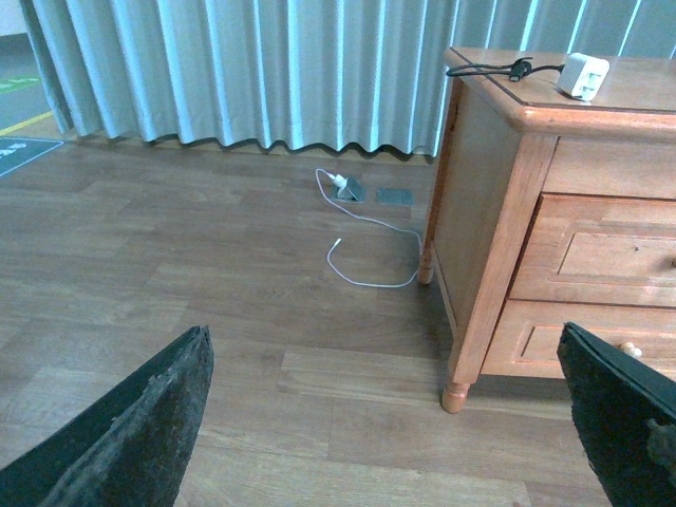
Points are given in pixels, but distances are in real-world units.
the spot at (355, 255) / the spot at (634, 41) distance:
1.162m
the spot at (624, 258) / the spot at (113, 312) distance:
0.929m
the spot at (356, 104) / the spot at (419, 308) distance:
0.992m
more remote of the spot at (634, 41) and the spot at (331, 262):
The spot at (634, 41)
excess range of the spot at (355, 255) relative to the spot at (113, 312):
0.220m
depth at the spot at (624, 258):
0.489m
